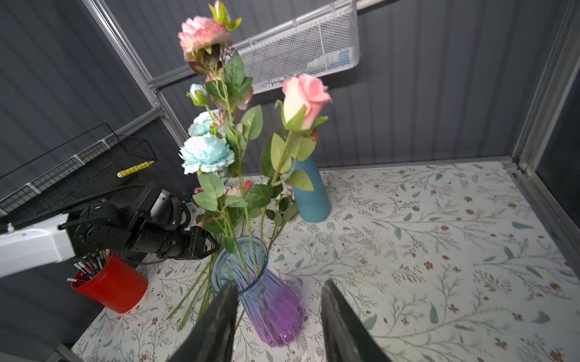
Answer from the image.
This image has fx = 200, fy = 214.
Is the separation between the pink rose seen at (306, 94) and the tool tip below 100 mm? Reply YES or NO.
NO
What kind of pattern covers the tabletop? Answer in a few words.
Small flowers and leafy sprigs
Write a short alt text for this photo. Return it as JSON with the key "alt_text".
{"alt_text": "Pink and pale blue flowers in a tinted vase, with a robot gripper nearby, on a table with a floral covering"}
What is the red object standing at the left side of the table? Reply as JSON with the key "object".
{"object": "cup holding pens or similar items"}
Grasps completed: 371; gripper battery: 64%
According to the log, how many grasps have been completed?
The log says 371 grasps have been completed.
